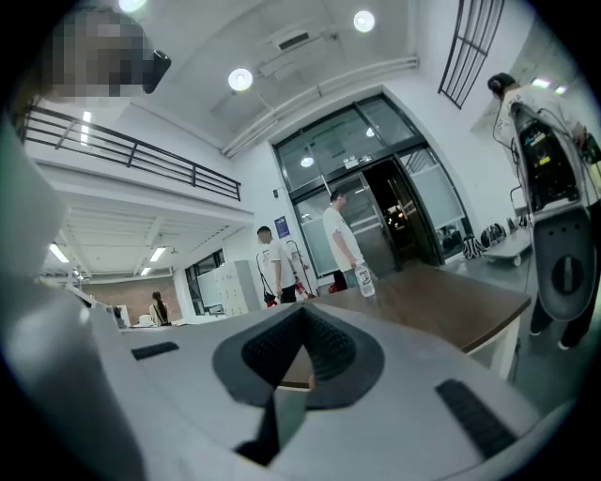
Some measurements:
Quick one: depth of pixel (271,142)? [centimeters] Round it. Close to 375 cm.
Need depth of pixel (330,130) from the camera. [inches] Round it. Roughly 128 in from the viewpoint.
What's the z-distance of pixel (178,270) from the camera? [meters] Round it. Estimated at 5.54 m.
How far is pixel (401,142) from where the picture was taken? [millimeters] 2376 mm or so.
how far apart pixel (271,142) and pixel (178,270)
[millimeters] About 7049 mm.
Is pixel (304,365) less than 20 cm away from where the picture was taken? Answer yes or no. No.
